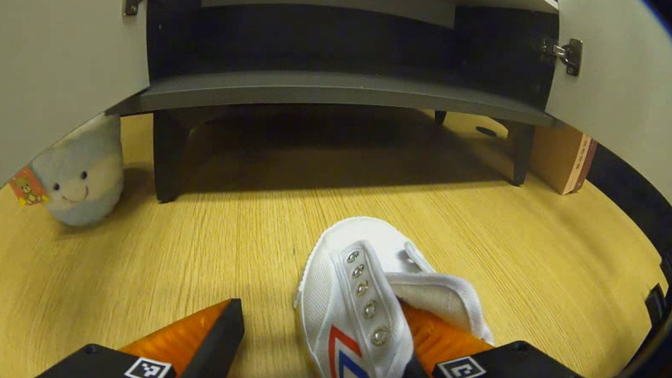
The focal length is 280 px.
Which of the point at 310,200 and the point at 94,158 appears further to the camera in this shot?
the point at 310,200

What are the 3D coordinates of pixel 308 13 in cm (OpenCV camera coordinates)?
(-3.7, -33.3, 36.2)

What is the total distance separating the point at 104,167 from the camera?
7.08 inches

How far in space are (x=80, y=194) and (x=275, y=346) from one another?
0.702 feet

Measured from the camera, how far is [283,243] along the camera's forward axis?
222 millimetres

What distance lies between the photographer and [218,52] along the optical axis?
0.368 m

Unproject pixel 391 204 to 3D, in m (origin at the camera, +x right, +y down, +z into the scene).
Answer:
(0.060, 0.019, 0.285)

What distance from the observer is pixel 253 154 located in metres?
0.337

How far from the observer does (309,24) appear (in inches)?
14.74

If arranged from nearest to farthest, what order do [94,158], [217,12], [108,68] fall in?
[108,68] < [94,158] < [217,12]

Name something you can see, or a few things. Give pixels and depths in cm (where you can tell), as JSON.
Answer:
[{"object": "soft toy", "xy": [77, 171], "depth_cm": 14.7}, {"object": "cardboard box", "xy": [560, 159]}]

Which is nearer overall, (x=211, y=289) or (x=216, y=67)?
(x=211, y=289)

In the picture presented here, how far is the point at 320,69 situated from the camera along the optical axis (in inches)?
10.34

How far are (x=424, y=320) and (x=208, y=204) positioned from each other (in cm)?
22.3

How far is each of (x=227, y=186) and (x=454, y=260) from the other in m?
0.246

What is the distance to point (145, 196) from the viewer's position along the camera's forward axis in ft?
0.796

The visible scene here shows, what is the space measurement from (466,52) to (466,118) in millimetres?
235

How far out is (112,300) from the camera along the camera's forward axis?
13.7 cm
